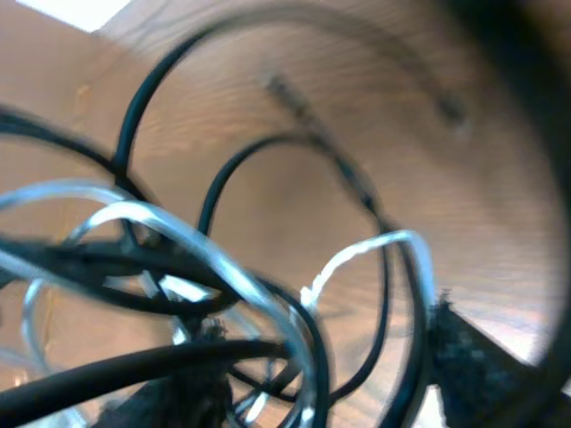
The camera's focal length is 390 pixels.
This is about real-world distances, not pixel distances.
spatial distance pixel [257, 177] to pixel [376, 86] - 6.6 inches
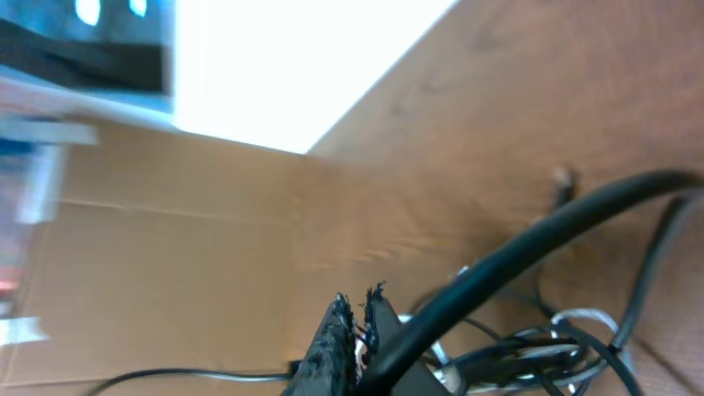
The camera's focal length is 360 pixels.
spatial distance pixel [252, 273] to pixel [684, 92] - 35.2 inches
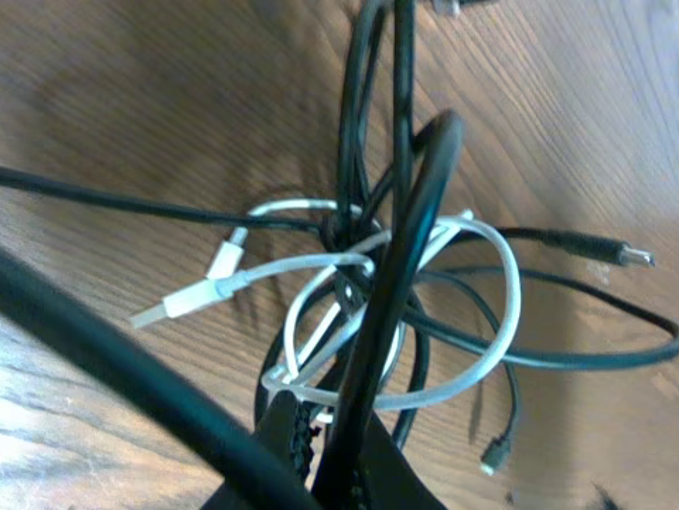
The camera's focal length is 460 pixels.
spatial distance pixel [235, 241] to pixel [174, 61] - 2.8 inches
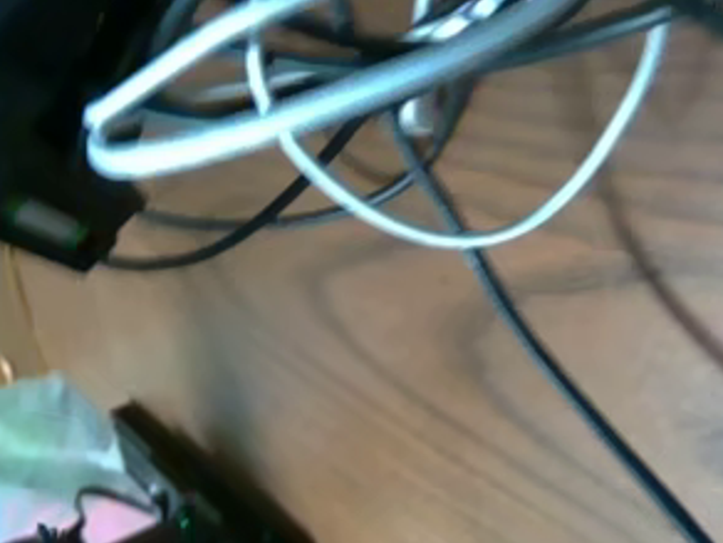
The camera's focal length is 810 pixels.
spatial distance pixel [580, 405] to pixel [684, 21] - 4.3 inches
